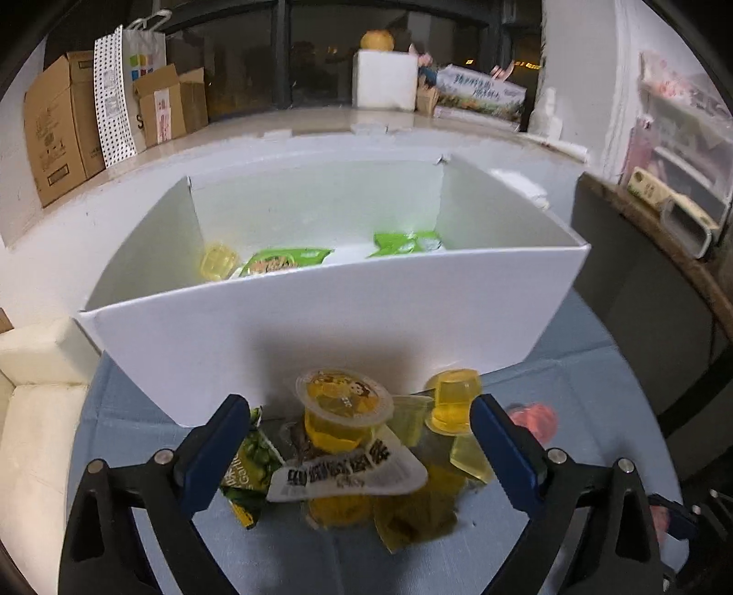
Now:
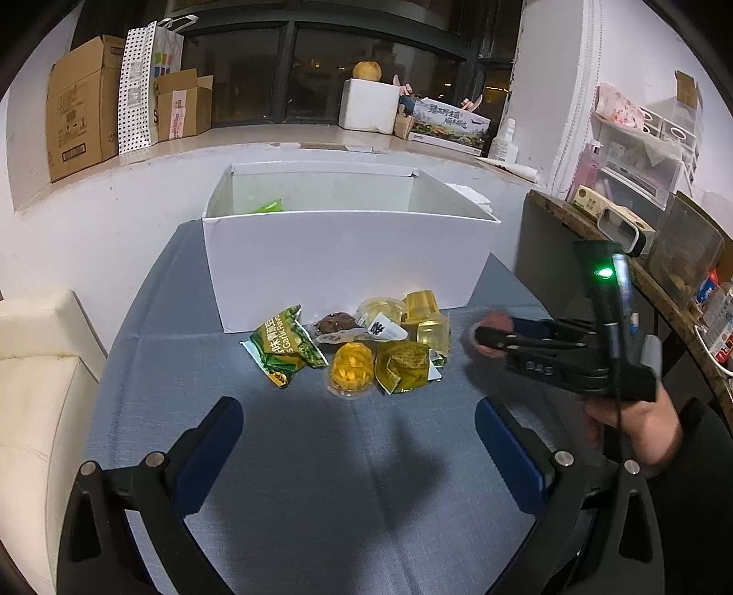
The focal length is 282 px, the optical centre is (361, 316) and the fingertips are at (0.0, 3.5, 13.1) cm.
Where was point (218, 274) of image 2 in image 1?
[135, 373]
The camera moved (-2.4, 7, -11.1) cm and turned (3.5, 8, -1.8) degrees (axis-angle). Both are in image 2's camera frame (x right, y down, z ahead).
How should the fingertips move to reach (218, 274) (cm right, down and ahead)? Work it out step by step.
Same point in image 1: (135, 373)
Lens distortion: too large to triangulate
Depth ~ 20.8 cm
Right of the camera ~ -11.7 cm
Down from the camera ~ -3.4 cm
Offset = (right, down, depth) - fingertips = (-11.7, -3.4, 20.8) - (0.0, 3.5, 13.1) = (-11.7, -6.9, 7.7) cm
Between the fingers? no
